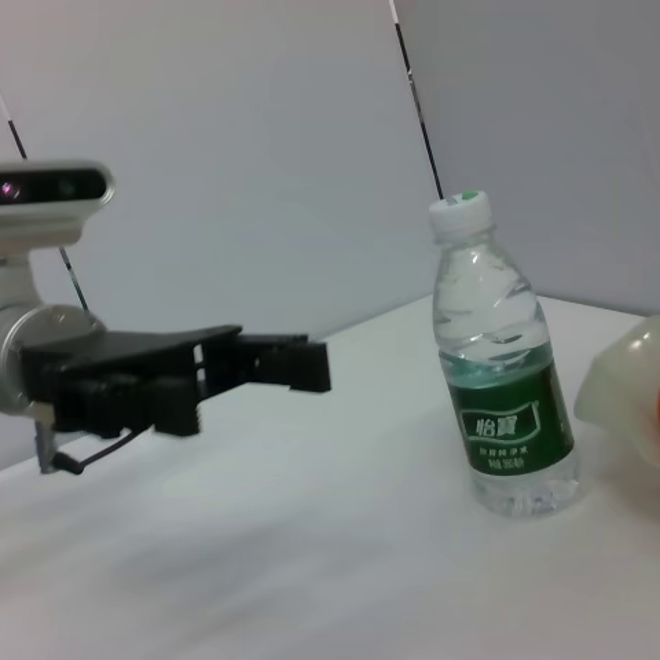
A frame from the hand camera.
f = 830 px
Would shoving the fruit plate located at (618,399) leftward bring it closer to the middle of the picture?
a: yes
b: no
a
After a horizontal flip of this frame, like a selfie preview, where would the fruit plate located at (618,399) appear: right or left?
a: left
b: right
a
